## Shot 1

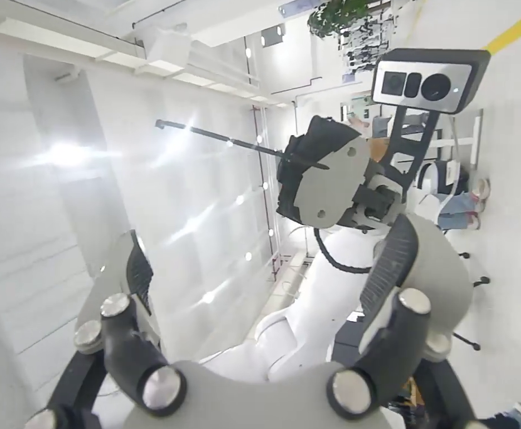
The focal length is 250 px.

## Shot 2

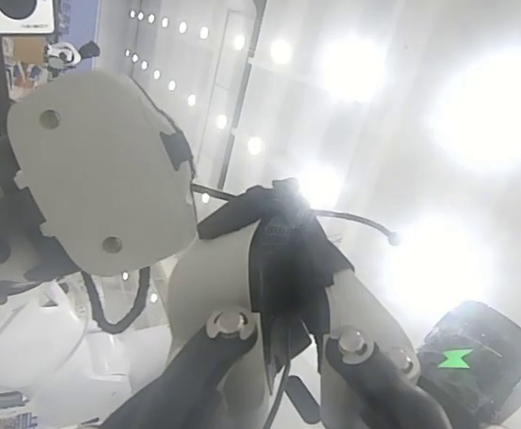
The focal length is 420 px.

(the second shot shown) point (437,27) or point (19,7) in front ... Point (19,7).
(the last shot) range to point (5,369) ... 0.33 metres.
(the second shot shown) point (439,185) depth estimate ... 4.15 metres.
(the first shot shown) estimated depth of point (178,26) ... 4.88 metres.
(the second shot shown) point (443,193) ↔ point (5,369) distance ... 4.33 metres.
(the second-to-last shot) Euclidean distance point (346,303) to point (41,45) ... 5.31 metres.
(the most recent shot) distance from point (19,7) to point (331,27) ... 5.74 metres.
